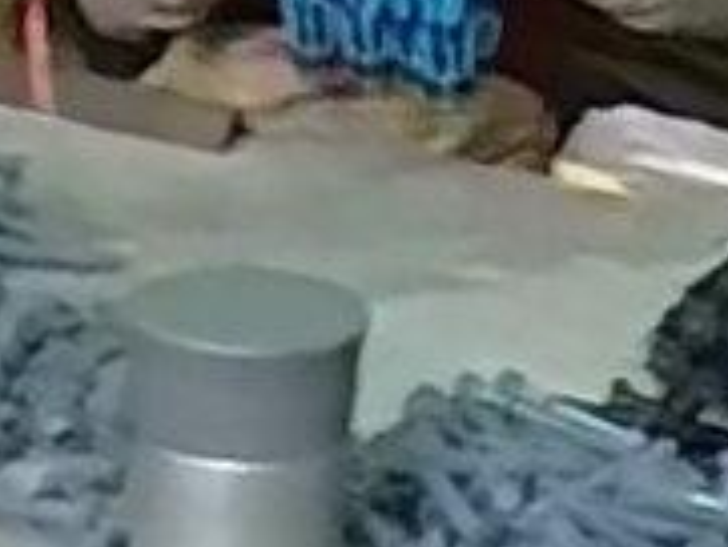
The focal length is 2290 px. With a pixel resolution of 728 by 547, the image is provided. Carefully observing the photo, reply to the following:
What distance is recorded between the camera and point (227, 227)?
4.577 ft

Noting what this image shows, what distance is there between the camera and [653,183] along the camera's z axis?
4.827 feet

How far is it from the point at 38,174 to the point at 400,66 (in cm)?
26.2

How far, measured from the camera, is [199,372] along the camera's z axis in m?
0.701

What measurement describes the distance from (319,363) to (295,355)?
0.017m

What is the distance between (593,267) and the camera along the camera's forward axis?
127.9 centimetres

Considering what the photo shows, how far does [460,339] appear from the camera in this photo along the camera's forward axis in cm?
116.9

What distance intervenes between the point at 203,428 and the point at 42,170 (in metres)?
0.713

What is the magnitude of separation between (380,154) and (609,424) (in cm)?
47.5

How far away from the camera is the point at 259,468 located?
2.372 feet

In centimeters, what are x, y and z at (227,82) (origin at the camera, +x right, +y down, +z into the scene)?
(-10.5, -14.8, 180.3)

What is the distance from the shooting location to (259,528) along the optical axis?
728 millimetres

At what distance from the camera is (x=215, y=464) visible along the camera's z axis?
71.6 centimetres

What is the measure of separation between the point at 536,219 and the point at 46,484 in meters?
0.512

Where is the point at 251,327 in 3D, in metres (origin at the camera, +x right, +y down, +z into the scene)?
(-0.034, 0.017, 0.708)

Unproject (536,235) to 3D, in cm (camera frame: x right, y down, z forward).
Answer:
(10.4, -2.3, 138.4)

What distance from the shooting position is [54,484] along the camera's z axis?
0.979 metres
